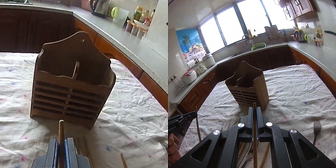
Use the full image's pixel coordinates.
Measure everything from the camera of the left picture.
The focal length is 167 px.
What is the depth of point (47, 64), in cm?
33.0
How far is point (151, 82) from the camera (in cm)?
62.8
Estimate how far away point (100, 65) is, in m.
0.332
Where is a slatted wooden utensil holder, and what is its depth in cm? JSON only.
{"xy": [72, 88], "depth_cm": 30.0}
